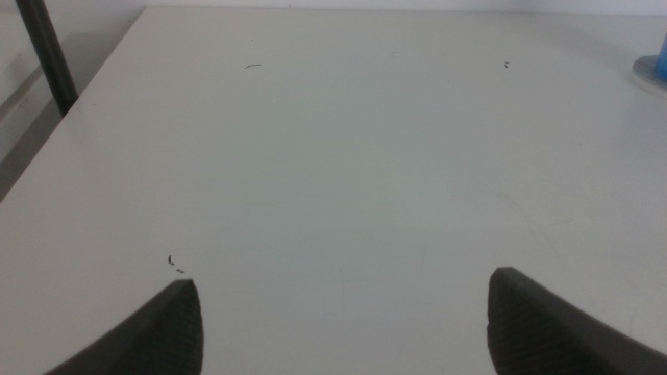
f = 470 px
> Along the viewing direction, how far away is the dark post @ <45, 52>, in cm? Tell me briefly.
Roughly 37.3 cm from the viewpoint.
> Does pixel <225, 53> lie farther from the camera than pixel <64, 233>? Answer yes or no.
Yes
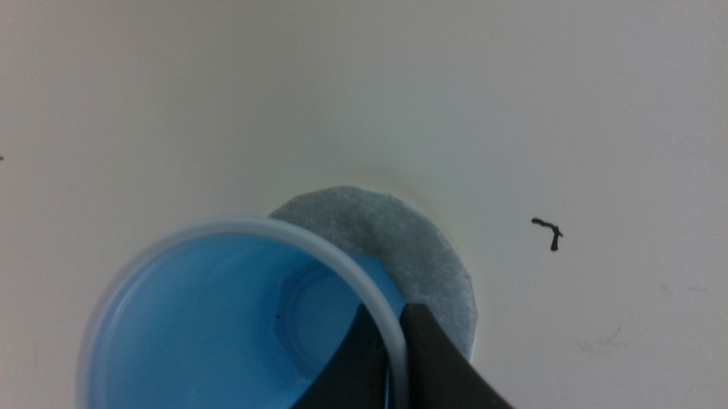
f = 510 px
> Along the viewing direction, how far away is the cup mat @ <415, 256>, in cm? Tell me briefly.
Roughly 17.5 cm from the viewpoint.
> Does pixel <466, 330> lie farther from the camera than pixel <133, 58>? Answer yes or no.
No
